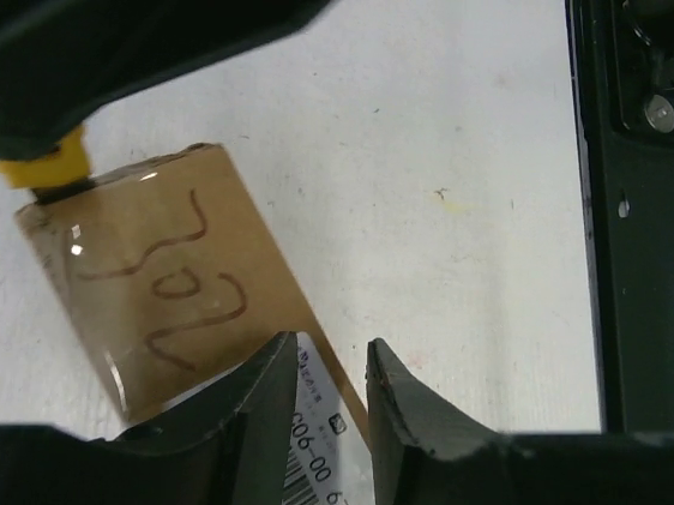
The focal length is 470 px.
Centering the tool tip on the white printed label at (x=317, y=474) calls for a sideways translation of 4 millimetres left.
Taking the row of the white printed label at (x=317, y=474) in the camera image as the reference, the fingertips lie above it.
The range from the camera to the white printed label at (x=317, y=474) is 153 millimetres.
